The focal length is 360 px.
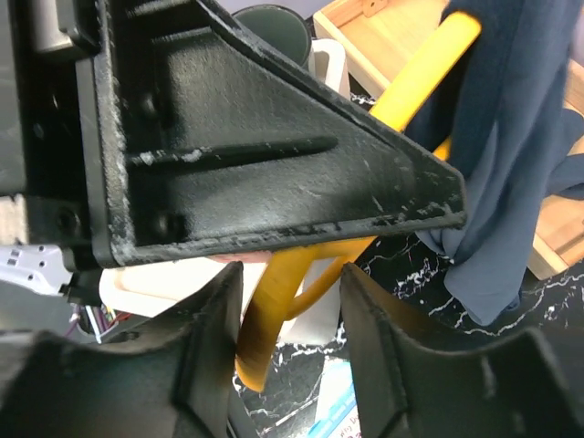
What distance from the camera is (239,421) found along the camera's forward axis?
0.498 metres

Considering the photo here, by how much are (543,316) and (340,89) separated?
40.2cm

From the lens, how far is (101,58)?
81 mm

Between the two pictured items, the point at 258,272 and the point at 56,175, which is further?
the point at 258,272

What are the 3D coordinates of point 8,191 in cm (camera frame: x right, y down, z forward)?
(-5.8, -0.6, 7.1)

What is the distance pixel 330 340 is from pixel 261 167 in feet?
1.504

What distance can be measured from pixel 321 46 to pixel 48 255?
1.284 ft

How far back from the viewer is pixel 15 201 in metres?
0.070

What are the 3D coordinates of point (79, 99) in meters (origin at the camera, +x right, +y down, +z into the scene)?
(-0.049, -0.028, 0.080)

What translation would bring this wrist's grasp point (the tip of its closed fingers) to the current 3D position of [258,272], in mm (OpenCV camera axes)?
(-30, 23, 157)

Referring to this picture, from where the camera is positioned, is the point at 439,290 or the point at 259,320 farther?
the point at 439,290

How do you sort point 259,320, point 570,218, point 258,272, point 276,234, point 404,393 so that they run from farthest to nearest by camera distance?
point 570,218, point 258,272, point 259,320, point 276,234, point 404,393

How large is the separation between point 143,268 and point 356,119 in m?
0.299

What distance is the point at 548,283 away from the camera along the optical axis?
47.5 centimetres

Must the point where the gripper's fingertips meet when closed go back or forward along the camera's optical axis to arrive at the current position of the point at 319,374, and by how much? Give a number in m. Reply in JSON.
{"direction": "forward", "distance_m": 0.346}

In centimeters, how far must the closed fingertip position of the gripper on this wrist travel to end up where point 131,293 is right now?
22.0

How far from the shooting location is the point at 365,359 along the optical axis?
0.101 m

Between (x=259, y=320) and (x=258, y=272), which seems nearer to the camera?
(x=259, y=320)

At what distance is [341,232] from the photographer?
0.085 m

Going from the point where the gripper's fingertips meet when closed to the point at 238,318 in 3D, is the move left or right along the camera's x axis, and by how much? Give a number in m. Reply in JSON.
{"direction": "left", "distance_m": 0.019}

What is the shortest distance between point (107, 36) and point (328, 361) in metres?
0.488

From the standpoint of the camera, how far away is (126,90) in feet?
0.275

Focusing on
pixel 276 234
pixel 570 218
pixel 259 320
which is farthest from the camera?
pixel 570 218

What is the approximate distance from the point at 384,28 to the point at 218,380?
718 millimetres

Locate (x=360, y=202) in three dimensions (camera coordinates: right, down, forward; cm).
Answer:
(1.6, -0.5, 8.5)

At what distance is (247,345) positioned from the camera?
4.43 inches

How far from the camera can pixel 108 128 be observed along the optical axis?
0.080m
